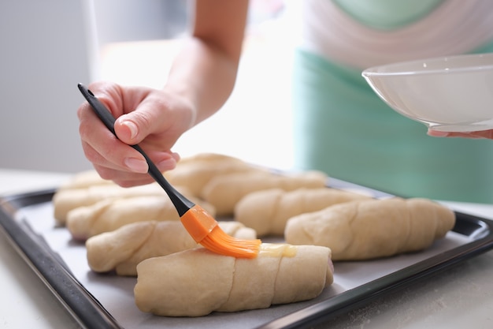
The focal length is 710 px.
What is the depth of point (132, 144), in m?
0.489
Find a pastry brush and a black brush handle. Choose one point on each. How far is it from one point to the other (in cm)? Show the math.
Pastry brush: at (182, 203), depth ~ 47.7 cm
Black brush handle: at (152, 167), depth ~ 48.9 cm
Offset in the image plane ~ 3.3 cm
Depth offset = 48.9 - 47.7 = 1.2 cm
Total distance = sqrt(offset in the image plane**2 + depth offset**2) = sqrt(3.3**2 + 1.2**2) = 3.5 cm
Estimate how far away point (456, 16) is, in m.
0.663
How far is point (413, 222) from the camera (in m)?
0.537
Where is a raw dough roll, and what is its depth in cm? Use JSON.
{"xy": [231, 280], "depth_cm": 45.7}
